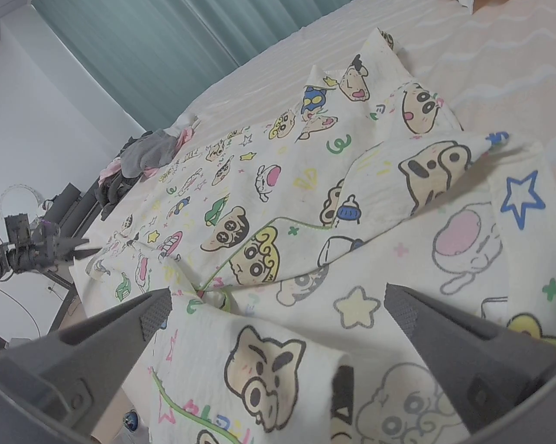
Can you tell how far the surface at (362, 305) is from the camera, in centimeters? about 11.3 cm
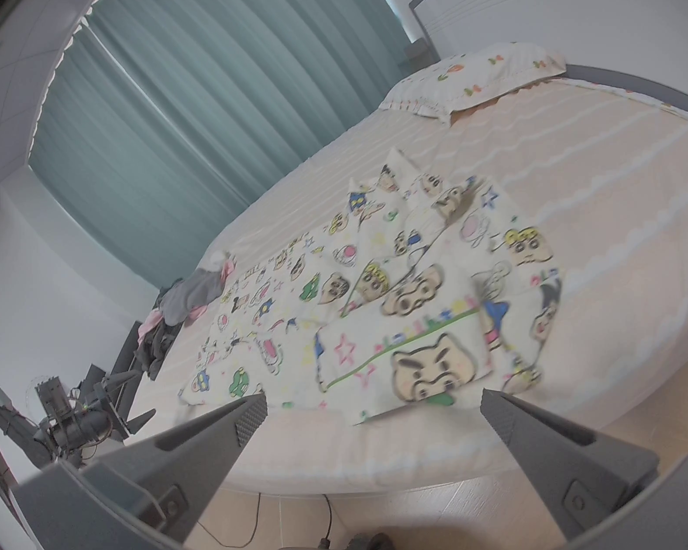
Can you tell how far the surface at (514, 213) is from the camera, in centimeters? about 17.3 cm
